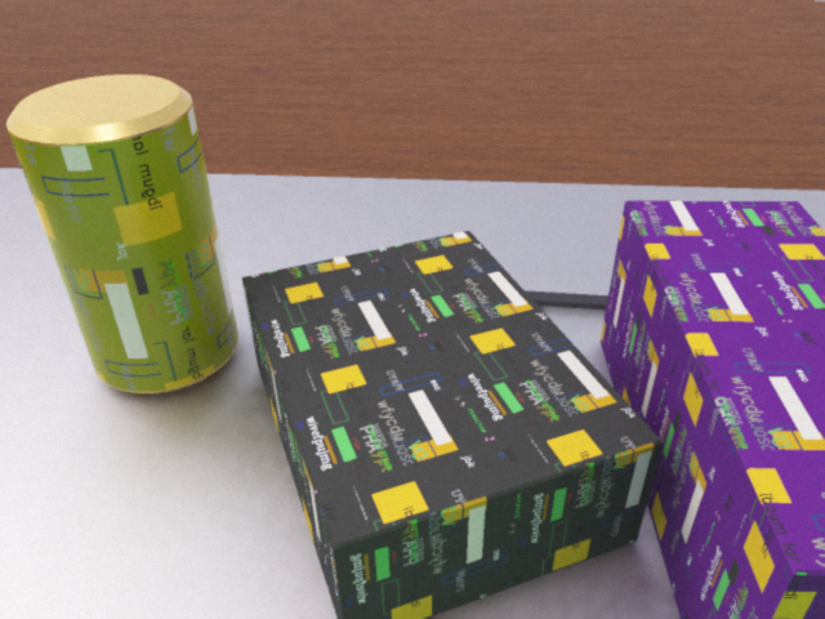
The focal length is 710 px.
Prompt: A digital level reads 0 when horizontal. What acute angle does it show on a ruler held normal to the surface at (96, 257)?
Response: 0°

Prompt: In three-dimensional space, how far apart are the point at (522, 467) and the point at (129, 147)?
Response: 171 millimetres

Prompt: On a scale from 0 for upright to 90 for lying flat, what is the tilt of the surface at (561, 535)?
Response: 0°

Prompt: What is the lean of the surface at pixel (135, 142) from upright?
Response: 1°

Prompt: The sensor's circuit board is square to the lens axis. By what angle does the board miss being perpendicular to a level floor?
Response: 36°

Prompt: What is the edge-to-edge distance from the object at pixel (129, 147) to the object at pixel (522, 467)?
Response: 13 millimetres

